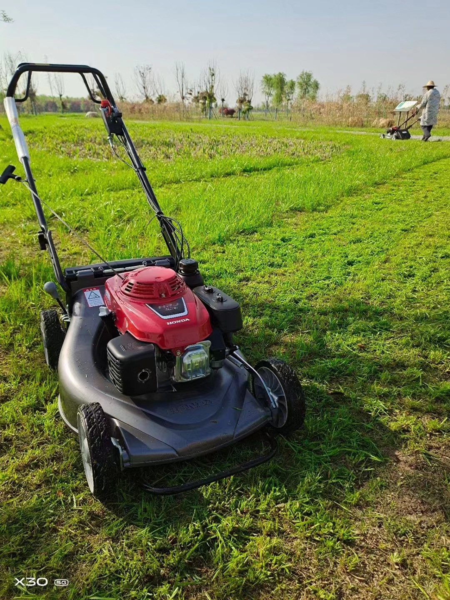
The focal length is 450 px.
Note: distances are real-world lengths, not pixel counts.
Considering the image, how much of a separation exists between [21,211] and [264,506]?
589cm

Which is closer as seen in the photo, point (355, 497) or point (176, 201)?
point (355, 497)

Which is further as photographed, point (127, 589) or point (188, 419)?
point (188, 419)

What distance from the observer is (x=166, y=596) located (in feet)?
5.35

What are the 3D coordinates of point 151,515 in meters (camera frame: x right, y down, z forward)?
(-0.32, 0.93, 1.94)

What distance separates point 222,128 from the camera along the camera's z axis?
75.5 ft

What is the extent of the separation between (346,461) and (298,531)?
1.68 ft

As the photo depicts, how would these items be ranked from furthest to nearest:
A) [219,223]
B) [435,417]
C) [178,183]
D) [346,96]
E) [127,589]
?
[346,96], [178,183], [219,223], [435,417], [127,589]

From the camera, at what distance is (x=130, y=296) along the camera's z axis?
2.34 m

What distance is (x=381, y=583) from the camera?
167 cm

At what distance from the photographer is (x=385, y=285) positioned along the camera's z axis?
4.24 metres

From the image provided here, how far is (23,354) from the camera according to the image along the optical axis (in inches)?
124

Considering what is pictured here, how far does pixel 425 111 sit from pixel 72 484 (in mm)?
17634

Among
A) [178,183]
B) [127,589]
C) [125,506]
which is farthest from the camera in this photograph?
[178,183]

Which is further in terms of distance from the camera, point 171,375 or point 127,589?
point 171,375

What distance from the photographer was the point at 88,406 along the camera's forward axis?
78.2 inches

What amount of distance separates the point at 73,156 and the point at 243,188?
6422 millimetres

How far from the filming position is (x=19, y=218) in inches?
244

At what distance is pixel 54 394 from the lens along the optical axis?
2.77 metres

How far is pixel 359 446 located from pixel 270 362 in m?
0.64

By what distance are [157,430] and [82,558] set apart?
565 millimetres

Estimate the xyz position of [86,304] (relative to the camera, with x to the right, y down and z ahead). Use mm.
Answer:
(-855, 27, 2754)

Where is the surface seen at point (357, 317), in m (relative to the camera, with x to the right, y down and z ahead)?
(1.09, 0.14, 3.71)
